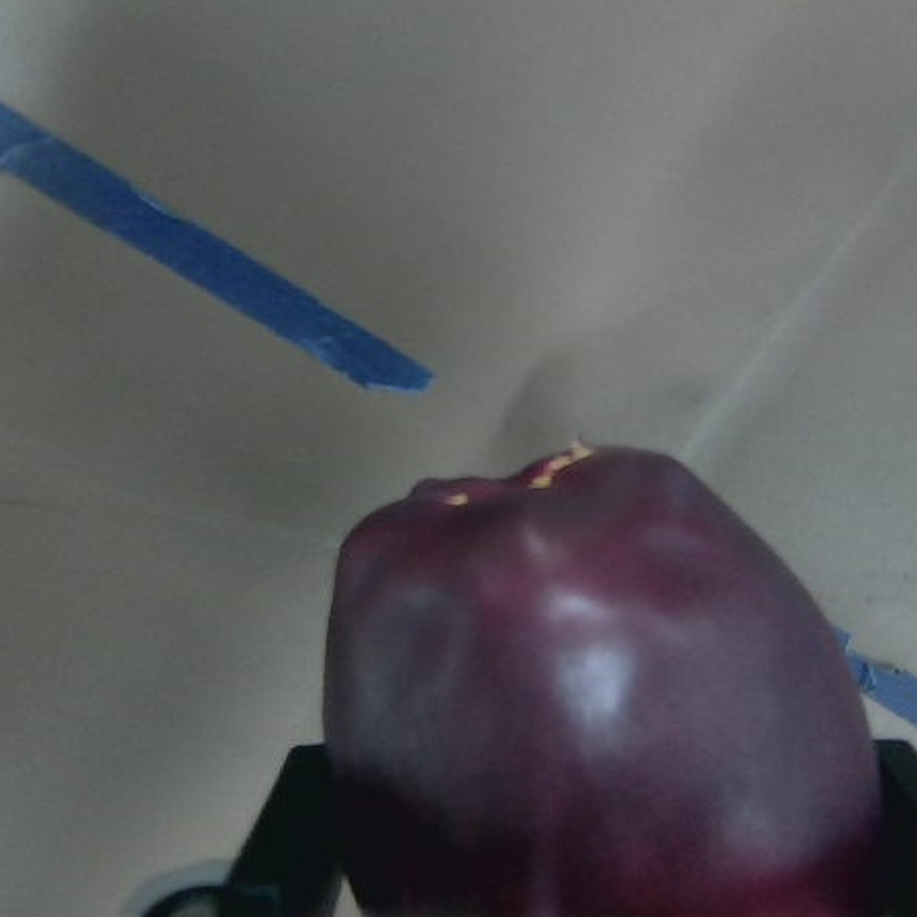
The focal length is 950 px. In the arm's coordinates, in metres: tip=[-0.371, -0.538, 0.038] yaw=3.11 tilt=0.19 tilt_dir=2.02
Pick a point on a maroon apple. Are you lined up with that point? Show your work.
Maroon apple: at (595, 703)
Going straight down, the gripper lands at: (595, 770)
Gap right in the picture ≈ -0.002 m
Gap up in the picture ≈ 0.021 m
Picture right, in the arm's axes = (cos(yaw), sin(yaw)) = (cos(3.11), sin(3.11)) = (-1.000, 0.032)
Picture up, in the arm's axes = (-sin(yaw), cos(yaw)) = (-0.032, -1.000)
Move = gap right × picture right + gap up × picture up = -0.002 × (-1.000, 0.032) + 0.021 × (-0.032, -1.000) = (0.001, -0.021) m
New position = tip + move = (-0.371, -0.538) + (0.001, -0.021) = (-0.370, -0.559) m
Distance to move = √(0.001² + (-0.021)²) = 0.021 m
Lined up (within 0.02 m)? 0.021 ≥ 0.02, so no
